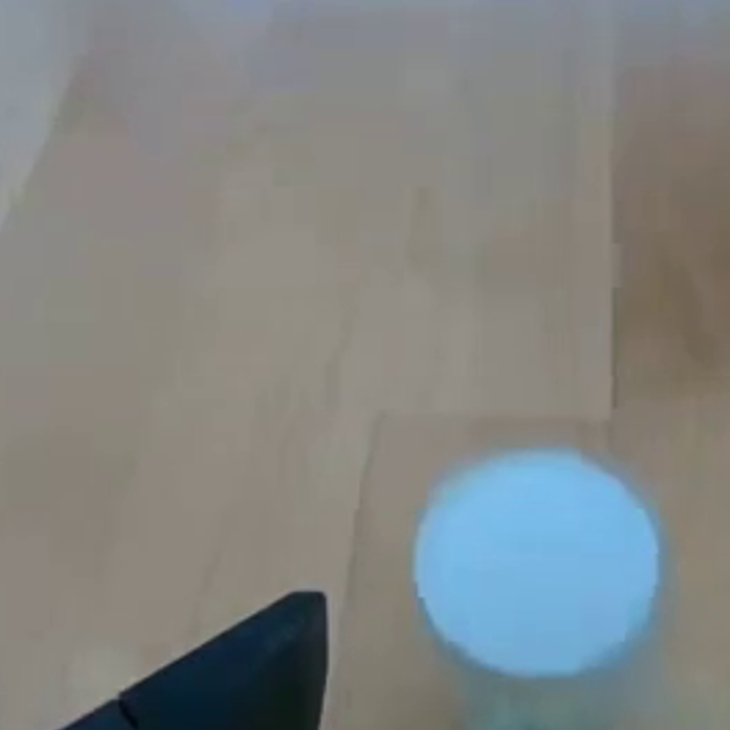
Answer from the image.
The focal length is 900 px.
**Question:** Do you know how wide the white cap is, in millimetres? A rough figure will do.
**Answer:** 26 mm

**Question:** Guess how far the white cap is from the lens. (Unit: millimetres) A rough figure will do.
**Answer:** 97 mm

